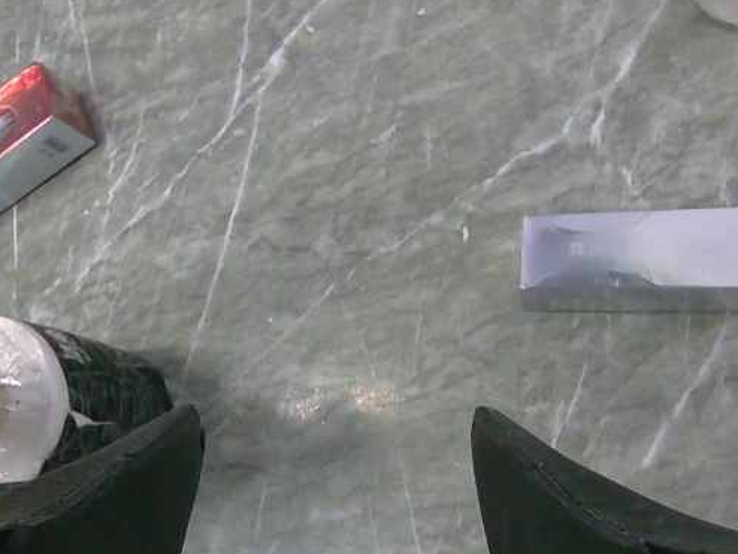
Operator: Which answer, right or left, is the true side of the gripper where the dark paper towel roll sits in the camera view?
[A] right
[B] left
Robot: [B]
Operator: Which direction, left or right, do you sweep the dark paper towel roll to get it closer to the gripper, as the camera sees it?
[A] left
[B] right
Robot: [B]
